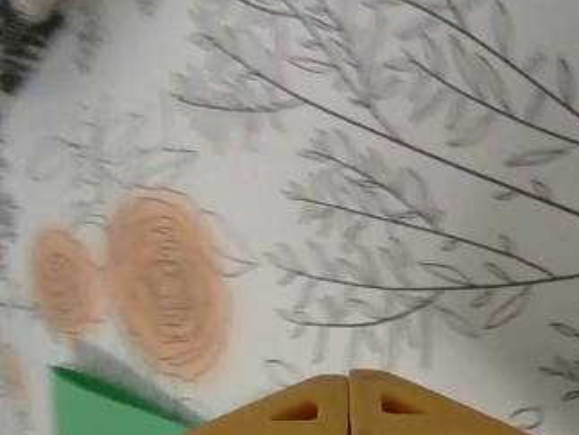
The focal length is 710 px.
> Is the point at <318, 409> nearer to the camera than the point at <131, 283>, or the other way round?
the point at <318, 409>
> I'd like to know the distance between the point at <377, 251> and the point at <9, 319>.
0.130 m
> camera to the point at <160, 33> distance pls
0.140 m
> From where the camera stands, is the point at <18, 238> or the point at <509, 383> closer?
the point at <509, 383>
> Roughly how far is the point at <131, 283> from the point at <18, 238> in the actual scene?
0.049 m
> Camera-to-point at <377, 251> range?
0.112 m
